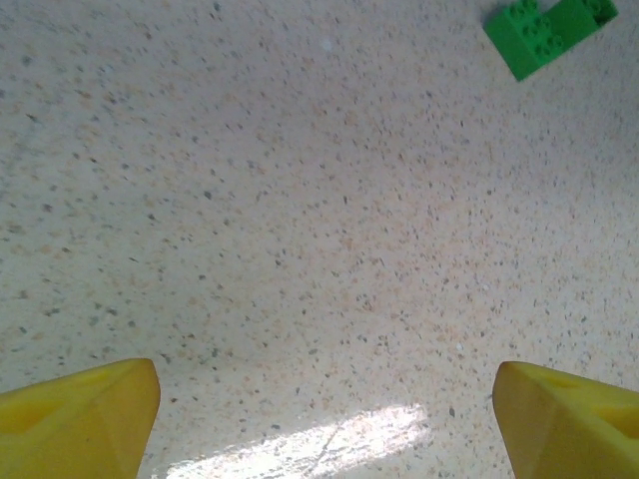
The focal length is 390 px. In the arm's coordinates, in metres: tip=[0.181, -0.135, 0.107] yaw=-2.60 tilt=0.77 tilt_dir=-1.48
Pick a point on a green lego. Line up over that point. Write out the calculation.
Green lego: pixel (549, 35)
Going straight down, the gripper lands at: (245, 351)
Error right in the image ≈ 0.200 m
Error up in the image ≈ 0.211 m
Image right, in the arm's axes = (cos(yaw), sin(yaw)) = (cos(-2.60), sin(-2.60)) = (-0.857, -0.516)
Image up, in the arm's axes = (-sin(yaw), cos(yaw)) = (0.516, -0.857)
Move = error right × image right + error up × image up = 0.200 × (-0.857, -0.516) + 0.211 × (0.516, -0.857) = (-0.063, -0.284) m
Target = tip + move = (0.181, -0.135) + (-0.063, -0.284) = (0.118, -0.419) m
Length of the move = √((-0.063)² + (-0.284)²) = 0.291 m
Already lined up (within 0.02 m)? 0.291 ≥ 0.02, so no
